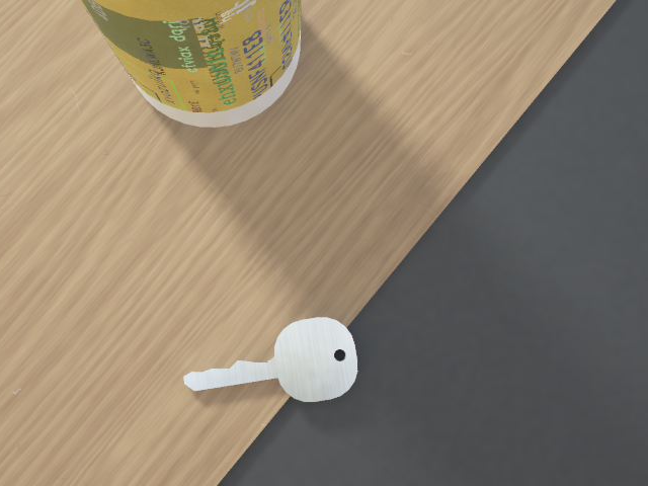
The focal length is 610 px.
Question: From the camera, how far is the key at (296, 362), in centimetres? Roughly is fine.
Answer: 20 centimeters.

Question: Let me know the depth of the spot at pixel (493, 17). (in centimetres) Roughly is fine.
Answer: 23 centimeters.

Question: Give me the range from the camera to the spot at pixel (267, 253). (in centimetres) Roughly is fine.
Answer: 21 centimeters.

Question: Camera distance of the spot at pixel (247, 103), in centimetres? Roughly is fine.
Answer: 20 centimeters.

